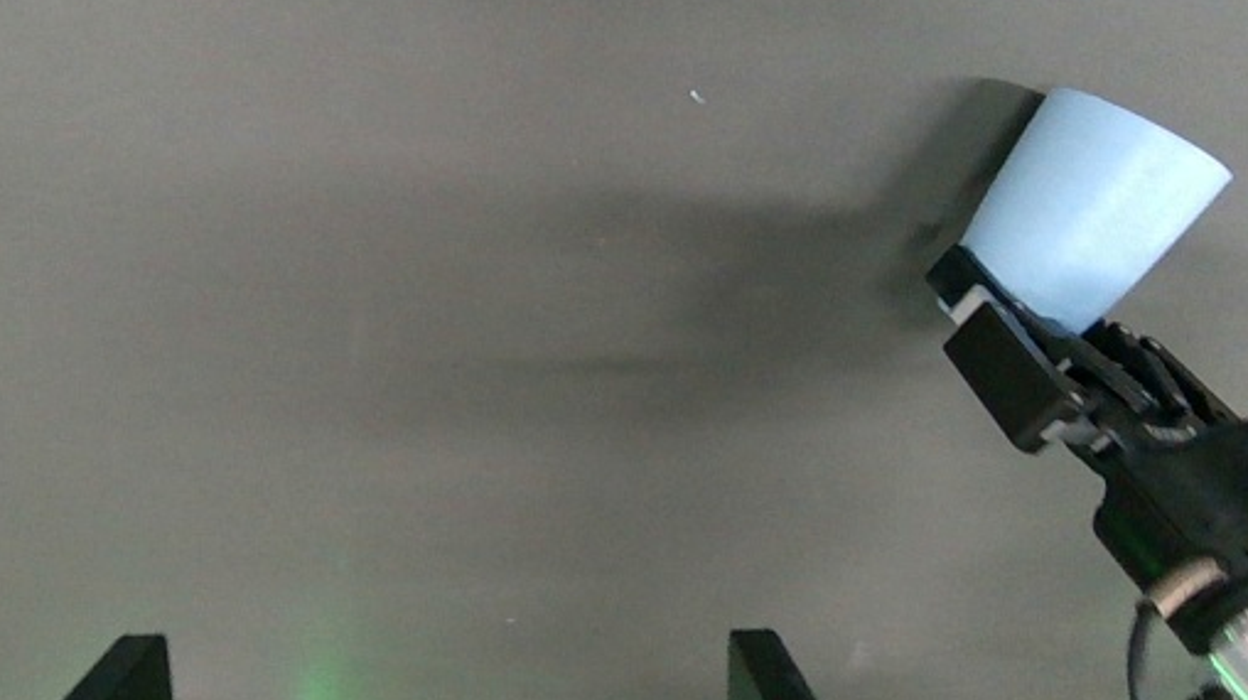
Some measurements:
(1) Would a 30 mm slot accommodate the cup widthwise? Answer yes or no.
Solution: no
